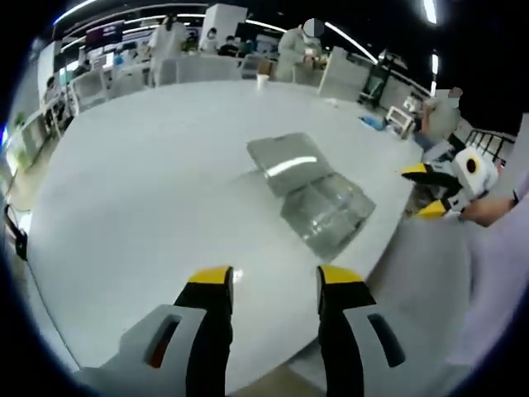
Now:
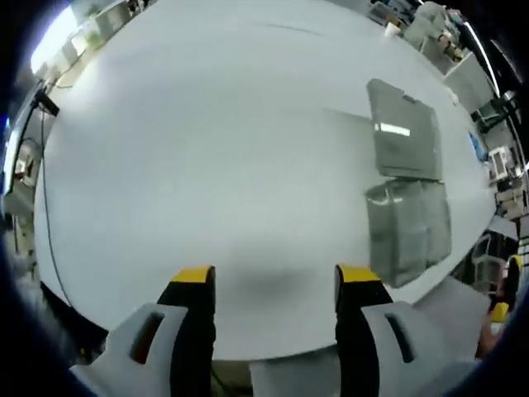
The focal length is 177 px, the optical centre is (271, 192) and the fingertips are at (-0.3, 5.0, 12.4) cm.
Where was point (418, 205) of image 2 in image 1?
[322, 198]
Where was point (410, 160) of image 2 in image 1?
[300, 178]
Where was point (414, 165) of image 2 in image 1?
[304, 178]
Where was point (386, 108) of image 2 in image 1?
[265, 157]
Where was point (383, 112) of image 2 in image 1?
[264, 162]
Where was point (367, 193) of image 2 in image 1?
[282, 213]
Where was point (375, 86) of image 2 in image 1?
[251, 146]
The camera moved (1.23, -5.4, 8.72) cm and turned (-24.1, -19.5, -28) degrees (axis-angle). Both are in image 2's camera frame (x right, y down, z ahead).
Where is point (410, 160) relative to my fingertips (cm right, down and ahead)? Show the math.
Match in image 1: (300, 178)
Lens distortion: too large to triangulate
Estimated depth ≈ 16.6 cm
Right of the camera ≈ 17.3 cm
Down from the camera ≈ -4.0 cm
From the fingertips = (right, down, depth) - fingertips = (17.3, -4.0, 16.6) - (-0.3, 5.0, 12.4) = (17.6, -9.0, 4.2) cm
Between the fingers? no
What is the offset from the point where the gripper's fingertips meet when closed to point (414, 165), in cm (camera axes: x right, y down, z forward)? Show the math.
Match in image 1: (304, 178)
Lens distortion: too large to triangulate
Estimated depth ≈ 16.6 cm
Right of the camera ≈ 18.1 cm
Down from the camera ≈ -3.4 cm
From the fingertips = (right, down, depth) - fingertips = (18.1, -3.4, 16.6) - (-0.3, 5.0, 12.4) = (18.4, -8.4, 4.2) cm
Between the fingers? no
